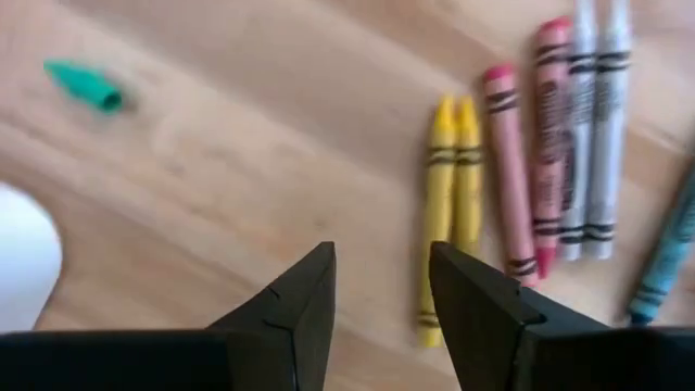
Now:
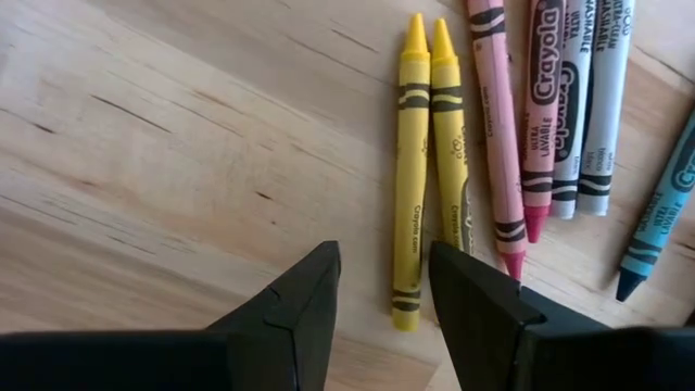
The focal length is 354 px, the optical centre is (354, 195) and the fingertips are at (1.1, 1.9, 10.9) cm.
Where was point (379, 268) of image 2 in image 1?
[410, 291]
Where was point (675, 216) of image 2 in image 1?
[678, 264]
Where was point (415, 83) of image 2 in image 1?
[443, 145]
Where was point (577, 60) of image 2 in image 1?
[573, 130]
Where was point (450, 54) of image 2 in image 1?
[471, 123]
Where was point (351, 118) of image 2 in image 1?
[392, 171]
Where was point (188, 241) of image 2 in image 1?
[260, 255]
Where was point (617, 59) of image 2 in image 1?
[610, 129]
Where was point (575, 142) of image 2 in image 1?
[577, 195]
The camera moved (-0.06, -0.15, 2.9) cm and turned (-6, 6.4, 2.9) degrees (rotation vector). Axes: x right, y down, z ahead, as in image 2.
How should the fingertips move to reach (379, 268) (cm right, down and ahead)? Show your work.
Same point in image 1: (410, 291)
Lens distortion: small
With the camera's turn undone = (410, 291) rotated by (6, -6.4, -2.9) degrees = (373, 249)
Disparity in y = 249 - 268 = -19 px
Pixels from centre = 249 - 195 = 54 px
Depth = (focal length * move down - pixels from centre * move ahead) / disparity = (354 * (-0.15) - 54 * 2.9) / (-19) = (-53.1 - 156.6) / (-19) = -209.7 / (-19) = 11.0 cm
Right of the camera = (x - centre x) * depth / focal length = (379 - 354) * 11.0 / 354 = 0.8 cm
Down from the camera = (y - centre y) * depth / focal length = (268 - 195) * 11.0 / 354 = 2.3 cm
From the fingertips = (right, down, depth) - fingertips = (0.8, 2.3, 11.0) - (1.1, 1.9, 10.9) = (-0.3, 0.4, 0.1) cm
Between the fingers? yes
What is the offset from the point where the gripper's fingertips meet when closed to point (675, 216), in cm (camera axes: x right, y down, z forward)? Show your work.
Same point in image 1: (678, 264)
Lens distortion: small
With the camera's turn undone = (678, 264) rotated by (6, -6.4, -2.9) degrees = (610, 208)
Disparity in x = 610 - 675 = -65 px
Pixels from centre = 610 - 354 = 256 px
Depth = (focal length * move right - pixels from centre * move ahead) / disparity = (354 * (-0.06) - 256 * 2.9) / (-65) = (-21.24 - 742.4) / (-65) = -763.64 / (-65) = 11.7 cm
Right of the camera: about 10.8 cm
Down from the camera: about 0.7 cm
From the fingertips = (right, down, depth) - fingertips = (10.8, 0.7, 11.7) - (1.1, 1.9, 10.9) = (9.7, -1.2, 0.8) cm
Between the fingers? no
